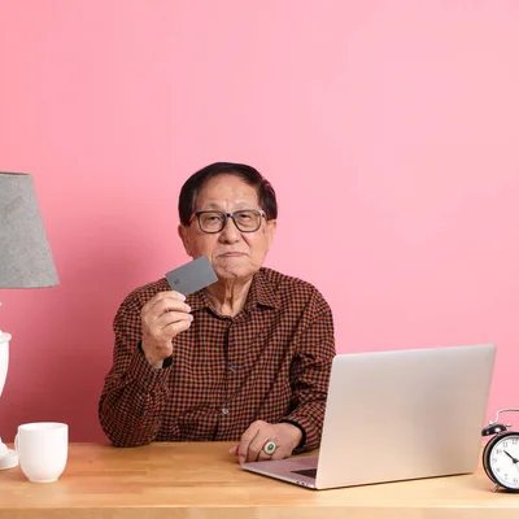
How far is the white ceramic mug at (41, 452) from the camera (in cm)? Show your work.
Edges: (42, 421), (42, 483)
Actual size ≈ 10.6 cm
Size in the image = 483 - 421 = 62 px
Focal length ≈ 1050 px
Depth = focal length × actual size / size in the image = 1050 × 10.6 / 62 = 179.5 cm
